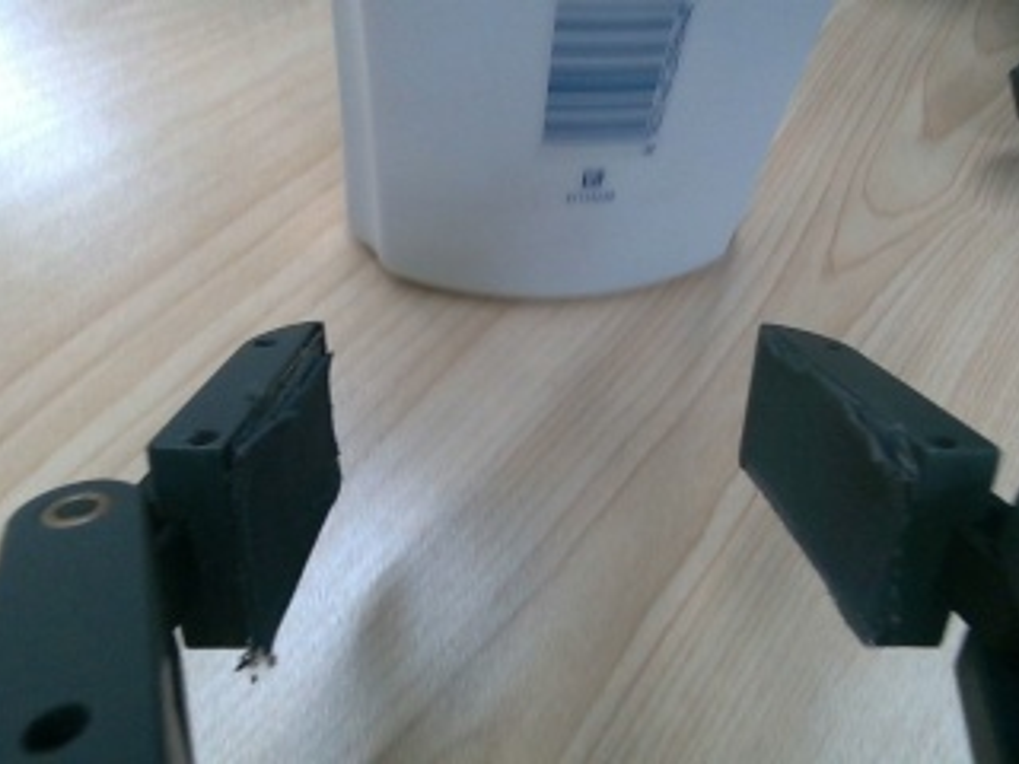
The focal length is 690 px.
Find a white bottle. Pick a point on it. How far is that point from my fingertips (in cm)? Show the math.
Where the fingertips would meet: at (558, 394), depth: about 11.2 cm
White bottle: at (558, 122), depth: about 13.1 cm
Ahead = object depth - fingertip depth = 13.1 - 11.2 = 1.9 cm
Right of the fingertips: about 0.2 cm
Down from the fingertips: about -5.1 cm
Total distance = sqrt(ahead^2 + right^2 + down^2) = sqrt(1.9^2 + 0.2^2 + (-5.1)^2) = 5.4 cm
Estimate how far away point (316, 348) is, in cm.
10.3
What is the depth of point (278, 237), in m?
0.183
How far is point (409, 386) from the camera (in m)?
0.162
